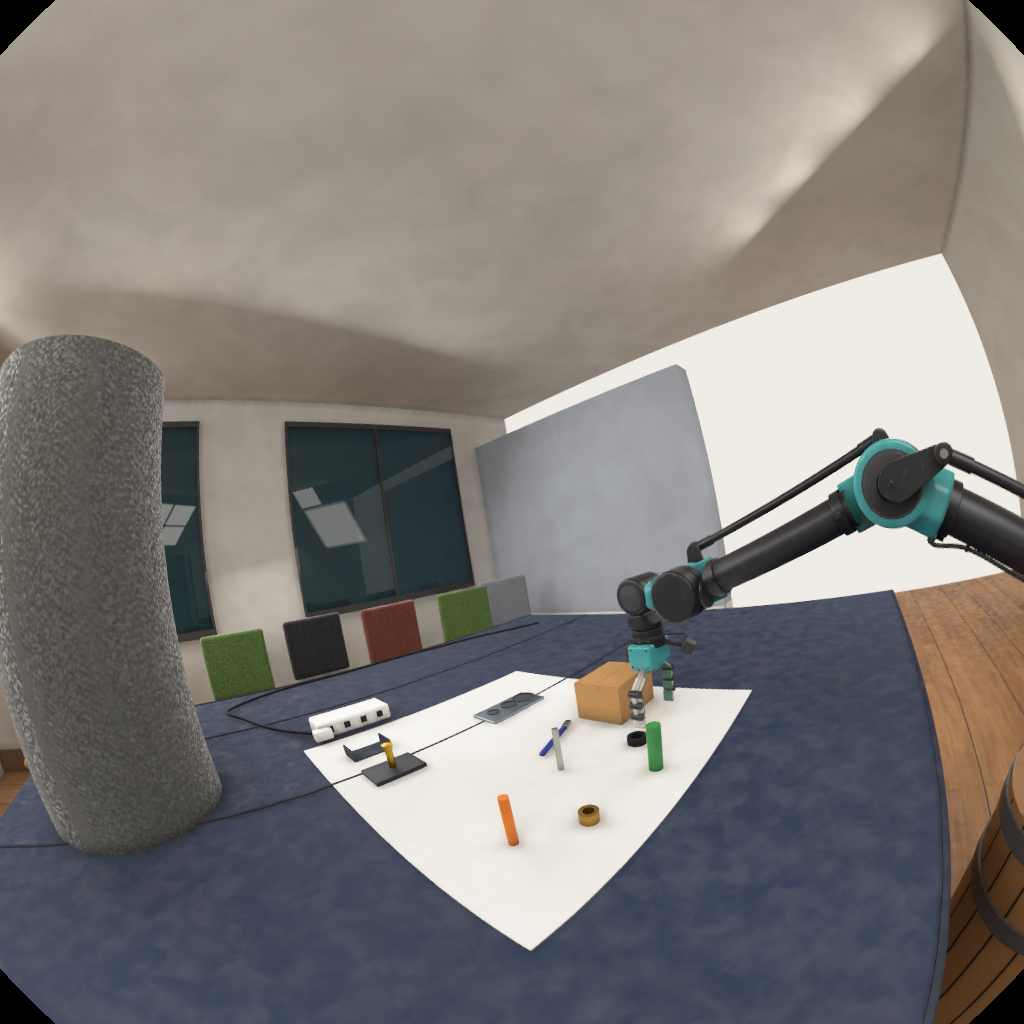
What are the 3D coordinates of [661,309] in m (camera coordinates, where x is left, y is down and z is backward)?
(-1.127, -1.526, -2.722)

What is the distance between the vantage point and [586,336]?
3.08 meters

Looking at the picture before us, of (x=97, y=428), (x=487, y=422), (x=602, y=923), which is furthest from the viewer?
(x=487, y=422)

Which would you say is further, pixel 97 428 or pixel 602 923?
pixel 97 428

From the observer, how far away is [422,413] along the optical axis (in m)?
4.17

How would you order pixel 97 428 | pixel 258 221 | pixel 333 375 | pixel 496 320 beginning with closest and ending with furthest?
pixel 97 428 → pixel 258 221 → pixel 496 320 → pixel 333 375

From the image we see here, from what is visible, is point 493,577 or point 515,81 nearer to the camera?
point 515,81

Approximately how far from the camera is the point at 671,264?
213.5 centimetres

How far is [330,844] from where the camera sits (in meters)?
0.46

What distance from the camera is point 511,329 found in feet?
9.22

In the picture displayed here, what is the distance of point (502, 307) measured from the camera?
97.97 inches

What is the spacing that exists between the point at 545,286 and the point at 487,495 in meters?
2.55

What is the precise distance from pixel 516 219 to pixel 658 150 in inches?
30.11

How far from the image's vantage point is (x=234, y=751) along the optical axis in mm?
778

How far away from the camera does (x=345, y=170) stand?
1.14 meters

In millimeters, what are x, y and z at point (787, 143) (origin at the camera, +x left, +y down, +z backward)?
(-1253, -1676, -1033)

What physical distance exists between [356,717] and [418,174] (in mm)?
1955

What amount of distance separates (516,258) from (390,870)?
2.47 metres

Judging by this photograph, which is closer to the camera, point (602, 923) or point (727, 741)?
point (602, 923)

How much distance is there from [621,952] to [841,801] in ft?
1.16

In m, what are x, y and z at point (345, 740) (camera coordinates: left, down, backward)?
(0.420, 0.576, -0.875)

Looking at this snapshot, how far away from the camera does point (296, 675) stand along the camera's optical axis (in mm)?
2412

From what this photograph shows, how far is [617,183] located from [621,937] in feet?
7.61
